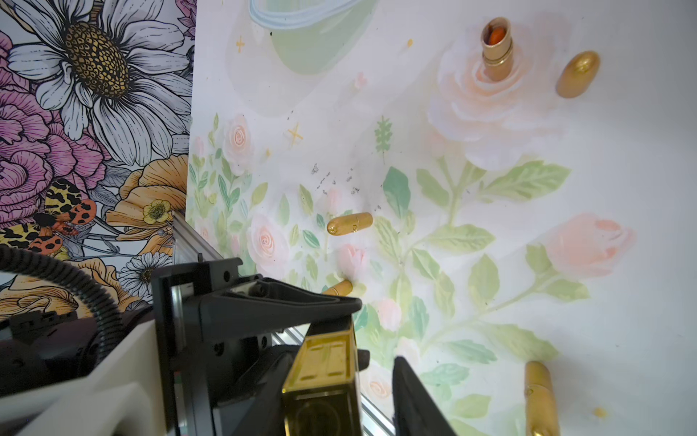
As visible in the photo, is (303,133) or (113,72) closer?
(303,133)

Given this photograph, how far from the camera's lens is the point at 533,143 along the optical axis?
202mm

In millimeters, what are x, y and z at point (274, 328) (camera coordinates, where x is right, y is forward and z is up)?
(-35, 126, -48)

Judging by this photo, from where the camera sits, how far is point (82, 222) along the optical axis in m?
0.493

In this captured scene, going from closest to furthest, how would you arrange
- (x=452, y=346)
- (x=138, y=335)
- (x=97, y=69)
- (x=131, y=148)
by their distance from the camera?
(x=138, y=335) → (x=452, y=346) → (x=97, y=69) → (x=131, y=148)

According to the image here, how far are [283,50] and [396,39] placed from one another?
0.176 m

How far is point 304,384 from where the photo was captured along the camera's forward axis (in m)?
0.074

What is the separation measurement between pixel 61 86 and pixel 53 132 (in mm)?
75

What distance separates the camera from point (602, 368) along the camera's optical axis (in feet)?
0.640

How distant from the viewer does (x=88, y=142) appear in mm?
454

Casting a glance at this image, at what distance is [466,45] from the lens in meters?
0.220

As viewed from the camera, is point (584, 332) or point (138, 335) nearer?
point (138, 335)

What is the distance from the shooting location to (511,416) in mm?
238

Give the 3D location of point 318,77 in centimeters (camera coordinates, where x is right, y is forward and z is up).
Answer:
(-3.2, 31.9, 18.3)

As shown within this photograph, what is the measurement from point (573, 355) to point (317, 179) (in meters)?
0.312

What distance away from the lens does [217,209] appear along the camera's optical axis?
50.2 cm

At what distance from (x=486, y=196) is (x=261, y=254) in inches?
14.06
